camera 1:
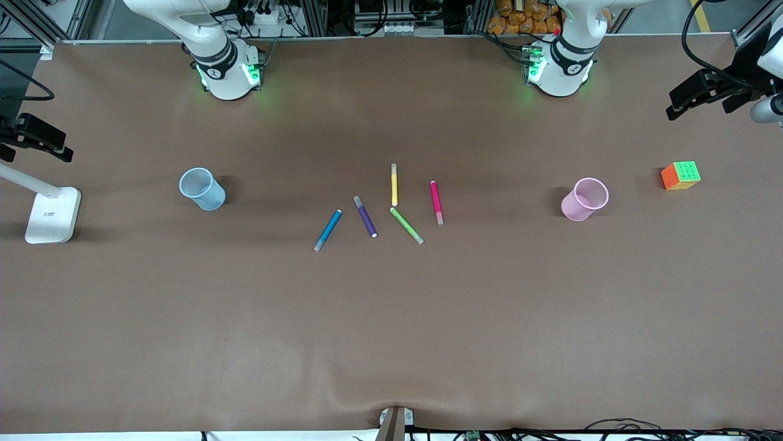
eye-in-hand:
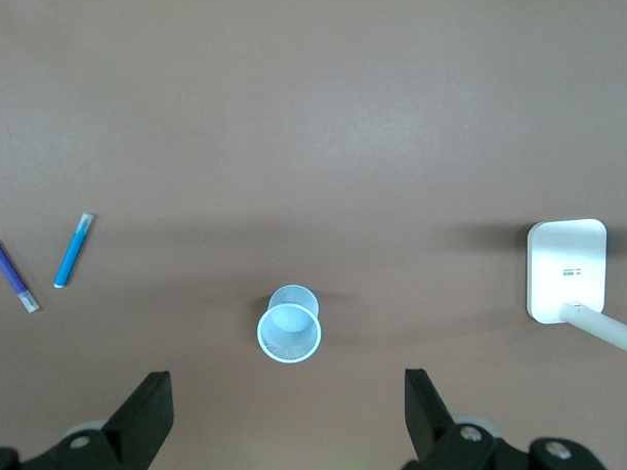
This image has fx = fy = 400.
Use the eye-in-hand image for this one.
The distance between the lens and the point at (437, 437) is 11cm.
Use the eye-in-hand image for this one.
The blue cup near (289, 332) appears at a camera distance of 65cm.
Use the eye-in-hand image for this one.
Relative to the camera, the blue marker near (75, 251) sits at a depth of 63cm.
